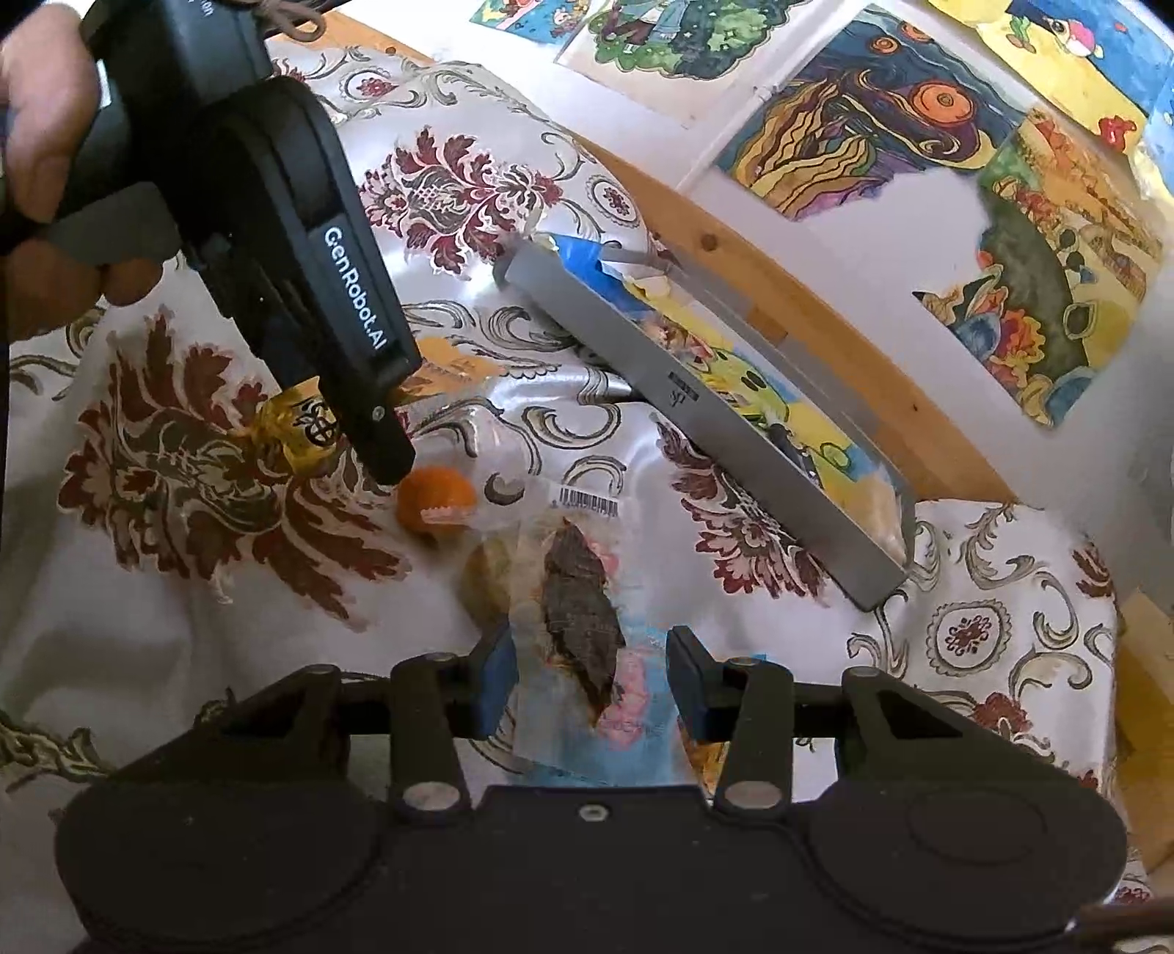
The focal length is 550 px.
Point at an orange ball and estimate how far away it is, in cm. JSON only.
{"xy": [430, 488], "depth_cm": 23.1}
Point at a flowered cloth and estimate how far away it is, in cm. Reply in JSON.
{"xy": [173, 571], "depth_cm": 13.3}
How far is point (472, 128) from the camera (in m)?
0.416
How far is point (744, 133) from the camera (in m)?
0.556
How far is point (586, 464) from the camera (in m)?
0.287
